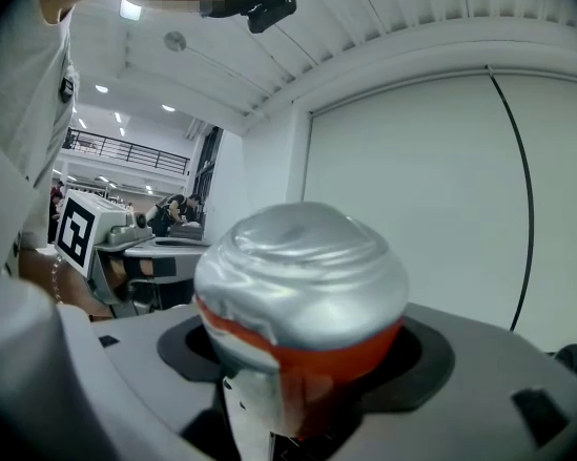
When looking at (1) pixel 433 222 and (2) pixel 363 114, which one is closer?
(1) pixel 433 222

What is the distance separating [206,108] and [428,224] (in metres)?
2.68

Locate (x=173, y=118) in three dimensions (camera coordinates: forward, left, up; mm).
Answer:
(4885, 4814, 4535)

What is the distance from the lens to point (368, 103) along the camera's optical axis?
1002 mm

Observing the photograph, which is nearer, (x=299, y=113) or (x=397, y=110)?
(x=397, y=110)

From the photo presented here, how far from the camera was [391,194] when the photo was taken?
915 millimetres

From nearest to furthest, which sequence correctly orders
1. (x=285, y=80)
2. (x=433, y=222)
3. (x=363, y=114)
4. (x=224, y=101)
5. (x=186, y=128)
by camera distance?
(x=433, y=222)
(x=363, y=114)
(x=285, y=80)
(x=224, y=101)
(x=186, y=128)

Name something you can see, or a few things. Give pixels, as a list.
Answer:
- can [301,298]

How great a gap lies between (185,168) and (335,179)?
7425 millimetres

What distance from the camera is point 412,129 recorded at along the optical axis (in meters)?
0.78

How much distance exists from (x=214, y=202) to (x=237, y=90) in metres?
1.86

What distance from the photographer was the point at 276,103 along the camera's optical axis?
150.3 centimetres

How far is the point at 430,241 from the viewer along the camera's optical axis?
0.73 m

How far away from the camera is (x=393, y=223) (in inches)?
35.61

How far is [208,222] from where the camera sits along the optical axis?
9.547 ft

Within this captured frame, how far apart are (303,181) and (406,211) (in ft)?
3.09

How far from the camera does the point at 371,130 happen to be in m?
1.00

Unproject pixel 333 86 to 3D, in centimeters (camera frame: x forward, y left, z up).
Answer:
(104.4, -38.2, 125.3)
